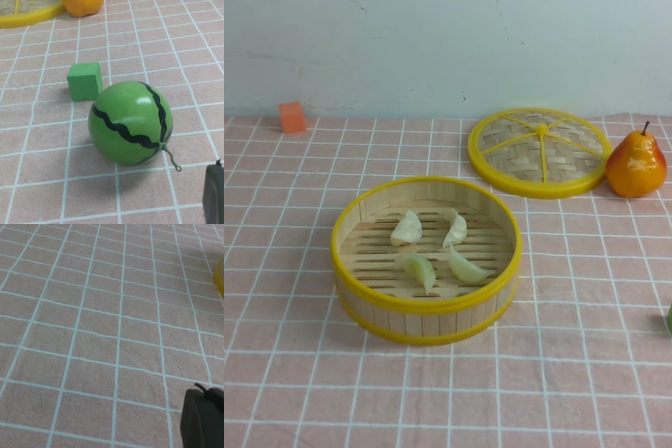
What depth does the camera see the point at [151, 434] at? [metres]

0.228

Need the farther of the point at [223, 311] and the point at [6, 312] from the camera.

point at [223, 311]

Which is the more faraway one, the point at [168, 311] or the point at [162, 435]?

point at [168, 311]

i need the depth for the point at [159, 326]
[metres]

0.339

